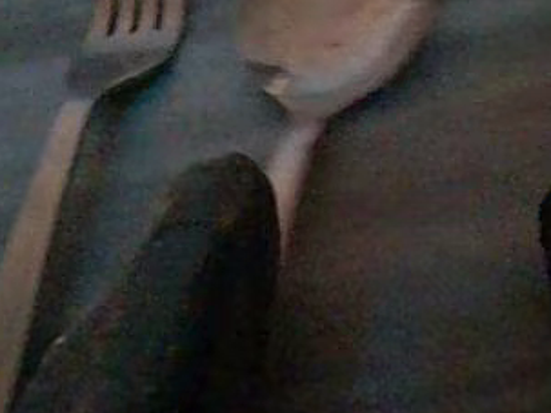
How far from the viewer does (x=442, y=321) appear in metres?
0.103

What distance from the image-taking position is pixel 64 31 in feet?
0.549

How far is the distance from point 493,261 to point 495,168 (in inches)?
0.72

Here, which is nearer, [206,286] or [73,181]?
[206,286]

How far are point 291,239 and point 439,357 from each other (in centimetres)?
3.0

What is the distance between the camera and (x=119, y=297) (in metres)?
0.069

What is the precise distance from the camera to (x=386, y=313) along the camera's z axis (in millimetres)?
106

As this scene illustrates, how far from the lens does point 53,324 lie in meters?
0.114

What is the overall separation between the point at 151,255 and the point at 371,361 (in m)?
0.041

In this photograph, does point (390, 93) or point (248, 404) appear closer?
point (248, 404)

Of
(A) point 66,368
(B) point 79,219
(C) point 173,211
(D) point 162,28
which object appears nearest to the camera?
(A) point 66,368

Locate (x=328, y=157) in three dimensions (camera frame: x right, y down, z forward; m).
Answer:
(0.009, -0.009, 0.127)

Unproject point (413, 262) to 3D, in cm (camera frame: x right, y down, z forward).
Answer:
(2.1, 0.8, 11.0)

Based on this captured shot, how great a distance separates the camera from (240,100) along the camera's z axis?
0.465ft

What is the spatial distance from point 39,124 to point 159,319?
0.308ft

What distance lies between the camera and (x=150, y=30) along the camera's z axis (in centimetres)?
15.7

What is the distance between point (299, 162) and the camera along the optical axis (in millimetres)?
126
